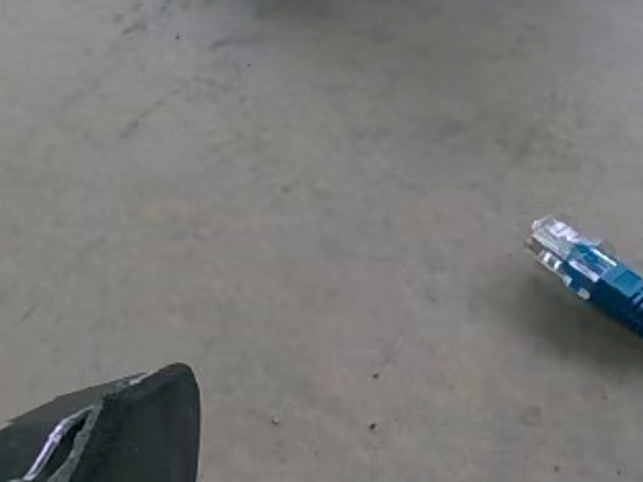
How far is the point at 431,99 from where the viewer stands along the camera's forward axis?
234 mm

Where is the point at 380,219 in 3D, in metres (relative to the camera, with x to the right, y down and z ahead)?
(0.015, -0.005, 0.208)

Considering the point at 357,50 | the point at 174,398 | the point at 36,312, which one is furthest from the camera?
the point at 357,50

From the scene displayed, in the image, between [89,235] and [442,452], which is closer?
[442,452]

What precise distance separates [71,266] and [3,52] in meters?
0.102

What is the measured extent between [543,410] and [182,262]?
9.6 cm

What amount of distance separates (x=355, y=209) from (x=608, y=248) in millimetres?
64

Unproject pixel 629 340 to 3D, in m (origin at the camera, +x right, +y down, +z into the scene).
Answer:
(0.068, 0.022, 0.174)

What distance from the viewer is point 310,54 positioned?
254mm

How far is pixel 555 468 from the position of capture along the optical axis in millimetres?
157

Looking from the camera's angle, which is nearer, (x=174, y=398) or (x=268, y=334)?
(x=174, y=398)

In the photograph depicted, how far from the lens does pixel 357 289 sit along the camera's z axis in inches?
7.65

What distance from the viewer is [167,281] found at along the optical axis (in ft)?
0.670

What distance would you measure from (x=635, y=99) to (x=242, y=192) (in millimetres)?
111

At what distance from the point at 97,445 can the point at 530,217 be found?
0.147 meters

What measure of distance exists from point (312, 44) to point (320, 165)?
2.11 inches

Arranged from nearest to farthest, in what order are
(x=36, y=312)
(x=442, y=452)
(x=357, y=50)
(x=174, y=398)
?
(x=174, y=398), (x=442, y=452), (x=36, y=312), (x=357, y=50)

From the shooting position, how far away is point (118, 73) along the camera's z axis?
0.262 metres

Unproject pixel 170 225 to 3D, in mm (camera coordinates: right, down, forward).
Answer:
(-39, -4, 216)

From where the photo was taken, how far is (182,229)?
215 millimetres

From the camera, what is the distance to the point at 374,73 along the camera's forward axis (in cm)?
24.5

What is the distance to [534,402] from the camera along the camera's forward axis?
16.7 cm
